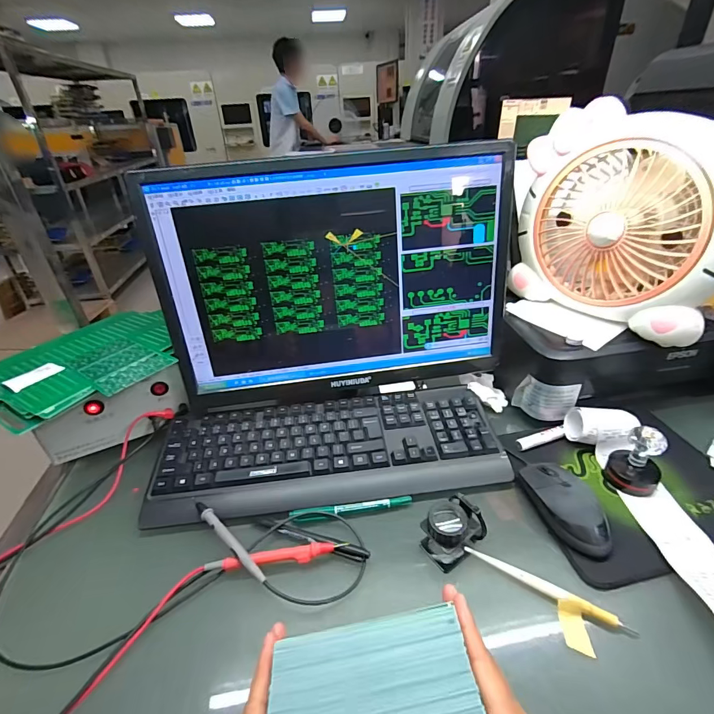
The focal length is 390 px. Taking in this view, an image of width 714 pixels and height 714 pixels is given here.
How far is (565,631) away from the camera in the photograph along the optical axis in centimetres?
33.4

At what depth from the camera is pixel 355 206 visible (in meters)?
1.032

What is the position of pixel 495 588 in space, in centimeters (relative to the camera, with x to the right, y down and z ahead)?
(13.1, 22.0, 36.6)

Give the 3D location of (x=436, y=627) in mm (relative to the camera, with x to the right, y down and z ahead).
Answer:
(55, 188, 267)

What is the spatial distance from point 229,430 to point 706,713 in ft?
1.698

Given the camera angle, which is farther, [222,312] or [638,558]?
[222,312]

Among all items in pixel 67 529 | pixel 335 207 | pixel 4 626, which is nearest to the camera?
pixel 4 626

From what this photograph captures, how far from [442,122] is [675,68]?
3.738 feet

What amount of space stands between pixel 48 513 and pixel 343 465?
0.350m

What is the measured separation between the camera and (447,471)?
18.61 inches

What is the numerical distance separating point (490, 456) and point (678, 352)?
0.952ft

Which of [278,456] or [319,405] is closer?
[278,456]

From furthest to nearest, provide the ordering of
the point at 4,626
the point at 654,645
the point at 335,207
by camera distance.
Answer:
the point at 335,207 > the point at 4,626 > the point at 654,645

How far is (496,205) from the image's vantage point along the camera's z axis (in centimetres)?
47.4

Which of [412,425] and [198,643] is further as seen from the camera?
[412,425]

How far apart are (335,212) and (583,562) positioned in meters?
0.932

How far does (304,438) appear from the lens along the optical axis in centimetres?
50.2

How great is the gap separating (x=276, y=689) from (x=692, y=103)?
8.010ft

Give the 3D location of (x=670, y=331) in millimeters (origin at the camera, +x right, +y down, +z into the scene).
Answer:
(377, -30, 463)

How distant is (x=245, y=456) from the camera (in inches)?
19.14

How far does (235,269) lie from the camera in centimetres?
46.5

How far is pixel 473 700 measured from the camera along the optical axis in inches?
9.19

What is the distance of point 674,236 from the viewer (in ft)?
1.482
